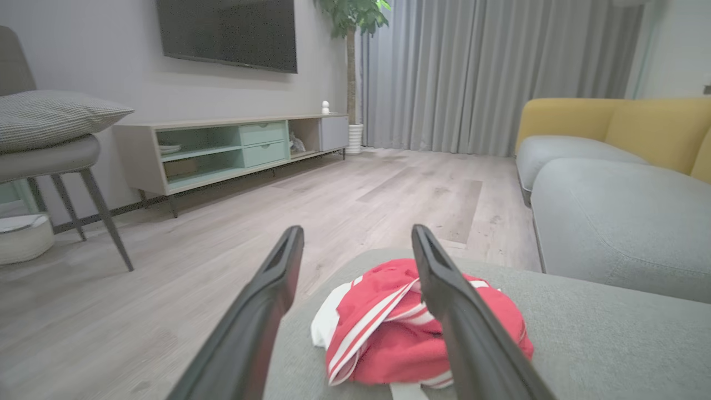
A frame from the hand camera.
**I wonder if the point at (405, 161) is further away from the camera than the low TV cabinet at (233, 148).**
Yep.

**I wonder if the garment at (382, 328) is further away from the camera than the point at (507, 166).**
Nope.

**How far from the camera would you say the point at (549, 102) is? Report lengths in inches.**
95.4 in.

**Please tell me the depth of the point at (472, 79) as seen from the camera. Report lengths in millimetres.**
3192 mm.

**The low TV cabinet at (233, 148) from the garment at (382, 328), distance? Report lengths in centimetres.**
184.2 cm.

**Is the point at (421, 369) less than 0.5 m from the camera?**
Yep.

